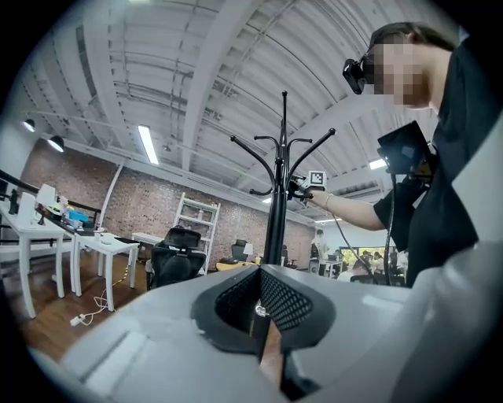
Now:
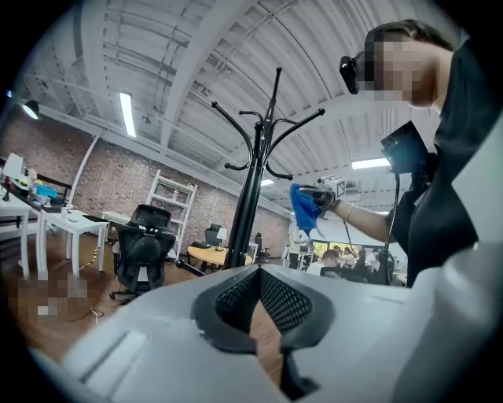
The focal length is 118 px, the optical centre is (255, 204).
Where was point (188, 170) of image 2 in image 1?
[210, 190]
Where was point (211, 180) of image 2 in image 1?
[233, 197]
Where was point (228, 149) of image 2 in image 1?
[245, 167]
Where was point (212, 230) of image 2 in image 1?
[238, 245]
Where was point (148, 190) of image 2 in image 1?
[174, 212]
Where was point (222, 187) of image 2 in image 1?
[243, 203]
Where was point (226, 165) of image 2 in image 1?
[251, 191]
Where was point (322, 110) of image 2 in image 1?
[333, 130]
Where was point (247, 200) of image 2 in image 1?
[276, 222]
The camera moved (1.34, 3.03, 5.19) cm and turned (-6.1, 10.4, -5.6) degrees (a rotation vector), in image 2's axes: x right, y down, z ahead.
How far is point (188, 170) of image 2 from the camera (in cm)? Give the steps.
In image 1: (210, 190)
Lens distortion: too large to triangulate
Depth ≈ 315.8 cm
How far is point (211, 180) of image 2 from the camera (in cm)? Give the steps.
In image 1: (233, 197)
Lens distortion: small
Corrected for the turn = (233, 197) rotated by (6.1, -10.4, 5.6) degrees = (211, 180)
Disparity in x = 211 - 211 = 0 px, too small to triangulate
Depth ≈ 367.8 cm
